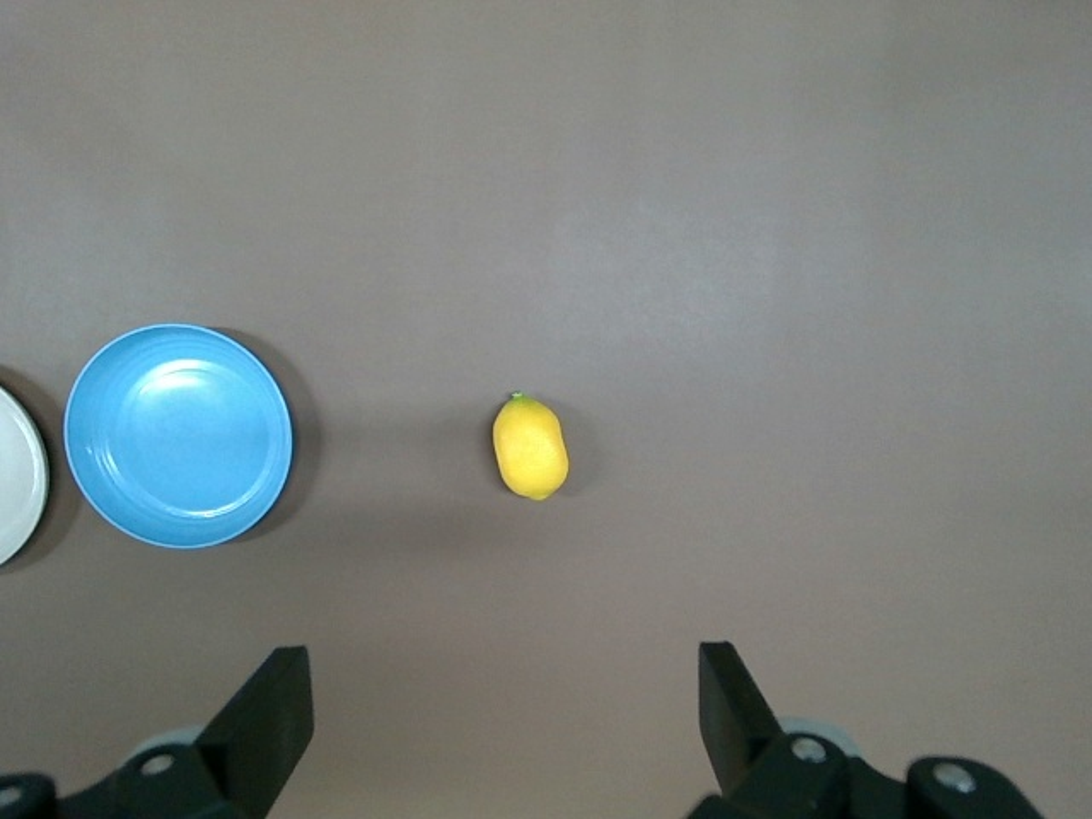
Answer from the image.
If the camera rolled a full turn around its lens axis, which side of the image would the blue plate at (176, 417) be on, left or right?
Left.
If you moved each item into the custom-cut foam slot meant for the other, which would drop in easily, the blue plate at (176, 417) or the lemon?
The lemon.
